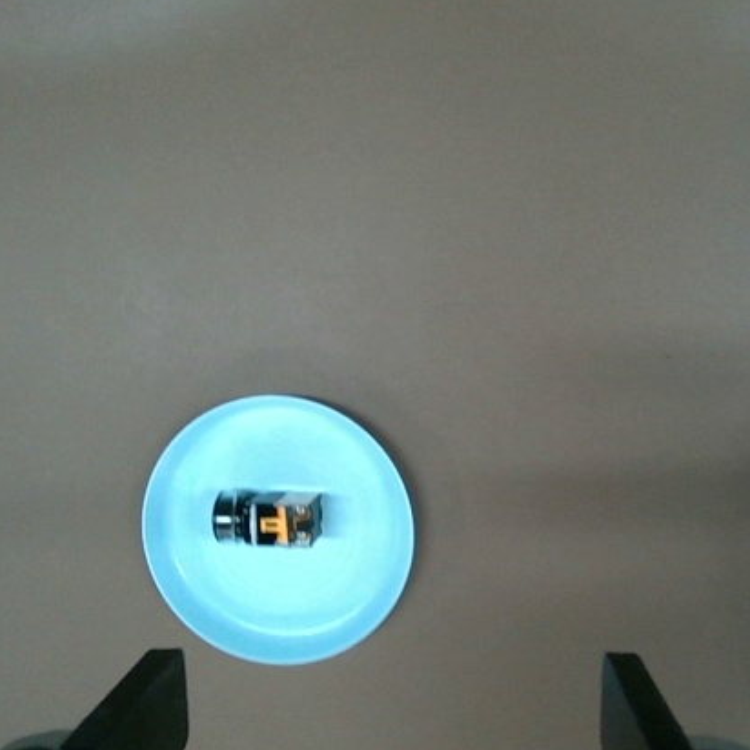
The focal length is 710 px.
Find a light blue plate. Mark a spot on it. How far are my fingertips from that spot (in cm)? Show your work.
Where the fingertips would meet: at (394, 691), depth ≈ 16.4 cm
Light blue plate: at (281, 607), depth ≈ 49.4 cm
Ahead = object depth − fingertip depth = 49.4 − 16.4 = 33.0 cm
Right of the fingertips ≈ -10.0 cm
Down from the fingertips ≈ 6.6 cm
Straight-line distance = √(ahead² + right² + down²) = √(33.0² + (-10.0)² + 6.6²) = 35.1 cm
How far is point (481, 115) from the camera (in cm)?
45.1
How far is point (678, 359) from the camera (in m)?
0.47
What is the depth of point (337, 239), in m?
0.47
